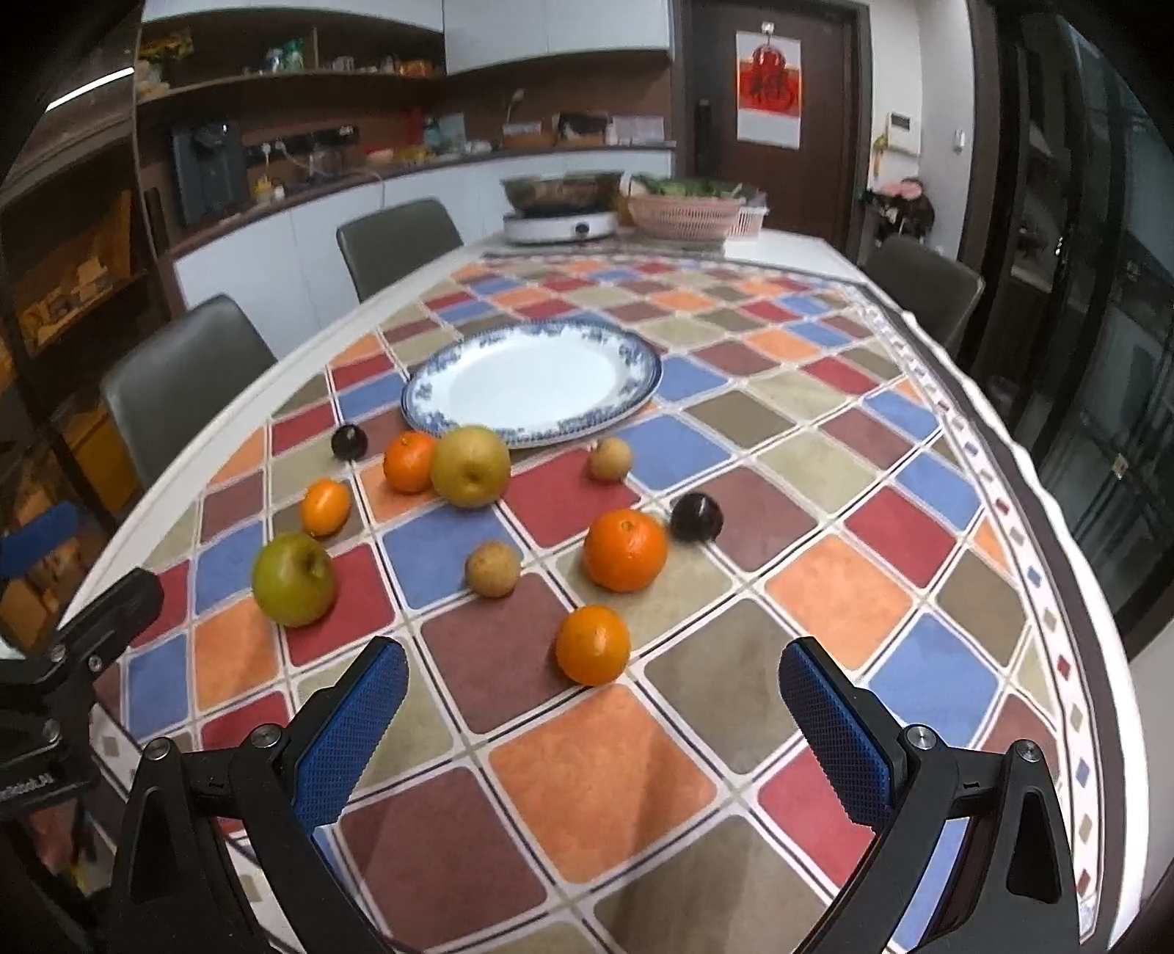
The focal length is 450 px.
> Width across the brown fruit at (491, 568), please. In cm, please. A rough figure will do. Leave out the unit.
3
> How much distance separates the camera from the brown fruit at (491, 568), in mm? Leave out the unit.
205
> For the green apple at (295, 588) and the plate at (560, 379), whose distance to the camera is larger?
plate
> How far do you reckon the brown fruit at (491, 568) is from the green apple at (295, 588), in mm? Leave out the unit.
101
